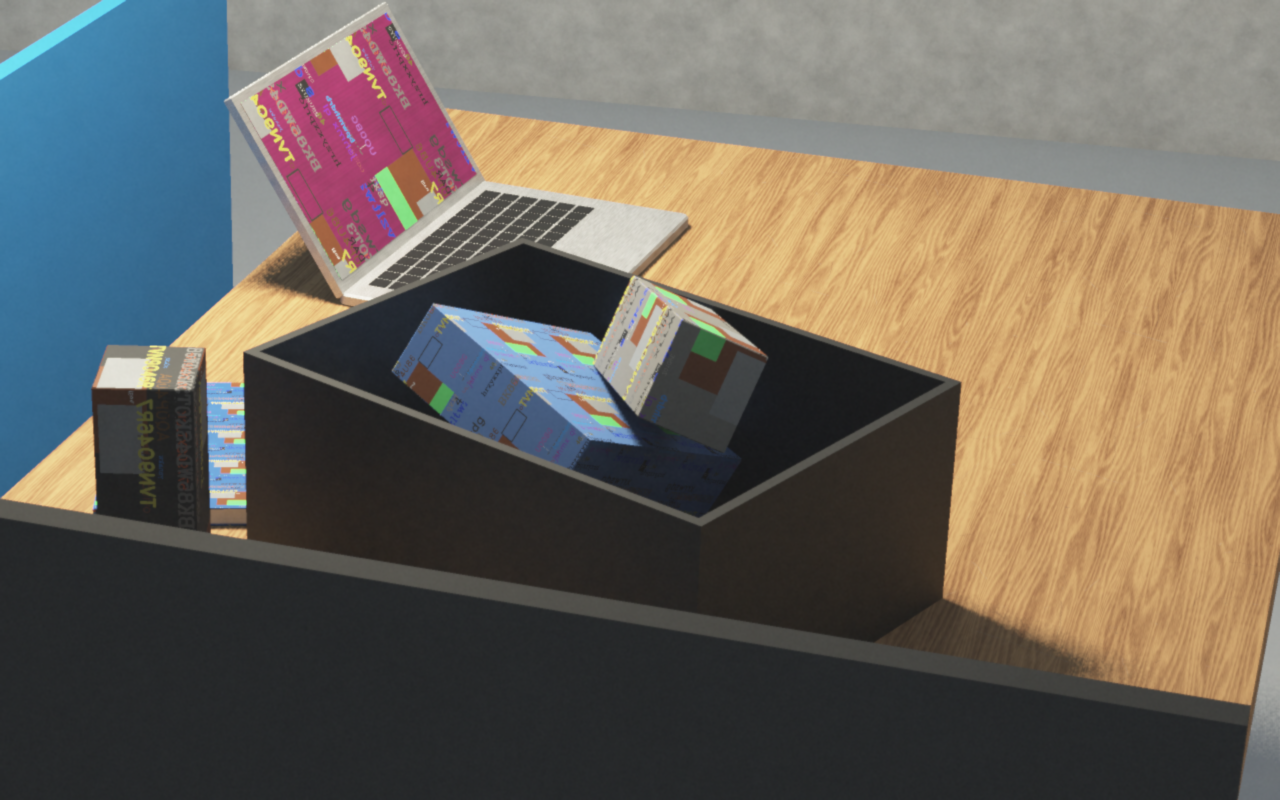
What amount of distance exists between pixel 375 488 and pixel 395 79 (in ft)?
2.761

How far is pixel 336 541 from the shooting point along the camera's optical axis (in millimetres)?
2052

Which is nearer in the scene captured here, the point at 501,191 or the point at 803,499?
the point at 803,499

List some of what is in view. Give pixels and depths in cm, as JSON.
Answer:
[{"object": "laptop", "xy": [407, 172], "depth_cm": 272.8}]

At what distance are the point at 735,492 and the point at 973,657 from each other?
25.1 cm

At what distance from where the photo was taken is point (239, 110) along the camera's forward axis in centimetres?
253.8

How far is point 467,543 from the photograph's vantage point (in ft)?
6.462

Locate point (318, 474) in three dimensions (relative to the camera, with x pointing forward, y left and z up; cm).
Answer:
(204.3, 22.2, -5.2)

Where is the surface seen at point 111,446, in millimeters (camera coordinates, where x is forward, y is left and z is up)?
(1941, 347, -31)

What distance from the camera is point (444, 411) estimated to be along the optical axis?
6.698 feet

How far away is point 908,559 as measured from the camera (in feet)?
6.763

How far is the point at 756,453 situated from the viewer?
7.144 ft

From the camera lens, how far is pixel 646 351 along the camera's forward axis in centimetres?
201.2

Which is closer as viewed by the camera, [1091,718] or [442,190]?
[1091,718]

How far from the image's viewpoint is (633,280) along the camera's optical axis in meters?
2.138

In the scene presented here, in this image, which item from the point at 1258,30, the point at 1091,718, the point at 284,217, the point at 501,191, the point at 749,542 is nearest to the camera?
the point at 1091,718

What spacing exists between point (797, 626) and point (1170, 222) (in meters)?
1.015

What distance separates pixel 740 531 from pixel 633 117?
3.715 metres
